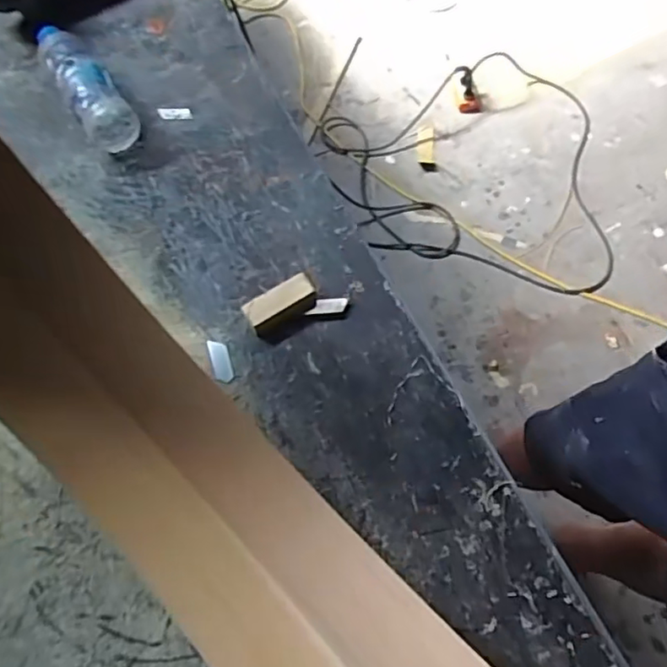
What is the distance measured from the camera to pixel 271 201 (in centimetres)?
71.4

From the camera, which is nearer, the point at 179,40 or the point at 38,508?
the point at 38,508

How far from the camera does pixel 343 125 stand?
1.695 m

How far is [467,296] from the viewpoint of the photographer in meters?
1.484

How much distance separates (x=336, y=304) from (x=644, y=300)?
3.618ft

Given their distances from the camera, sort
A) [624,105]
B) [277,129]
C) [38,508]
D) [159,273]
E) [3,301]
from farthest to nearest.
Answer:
[624,105] > [277,129] > [159,273] > [38,508] > [3,301]

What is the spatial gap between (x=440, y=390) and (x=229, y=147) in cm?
40.0

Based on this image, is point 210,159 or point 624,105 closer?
point 210,159

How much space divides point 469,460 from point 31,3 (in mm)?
863

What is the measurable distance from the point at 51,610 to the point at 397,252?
1180mm

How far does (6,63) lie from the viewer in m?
0.808

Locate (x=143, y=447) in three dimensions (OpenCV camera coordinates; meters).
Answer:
(-0.172, 0.103, 0.536)

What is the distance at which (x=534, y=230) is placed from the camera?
1.576 meters

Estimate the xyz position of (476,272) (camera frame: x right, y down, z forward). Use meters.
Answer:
(0.365, -0.156, 1.514)

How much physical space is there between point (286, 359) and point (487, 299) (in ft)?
3.131

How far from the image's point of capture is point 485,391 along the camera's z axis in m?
1.387

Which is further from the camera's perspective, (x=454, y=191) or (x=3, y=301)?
(x=454, y=191)

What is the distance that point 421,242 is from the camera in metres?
1.554

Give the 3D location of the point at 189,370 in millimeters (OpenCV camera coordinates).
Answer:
(-138, 35, 571)

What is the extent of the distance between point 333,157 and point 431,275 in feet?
1.437

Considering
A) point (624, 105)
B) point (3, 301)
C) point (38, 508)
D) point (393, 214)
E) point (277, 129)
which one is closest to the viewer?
point (3, 301)

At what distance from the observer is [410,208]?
1.593m

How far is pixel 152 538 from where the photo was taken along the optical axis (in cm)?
51.9
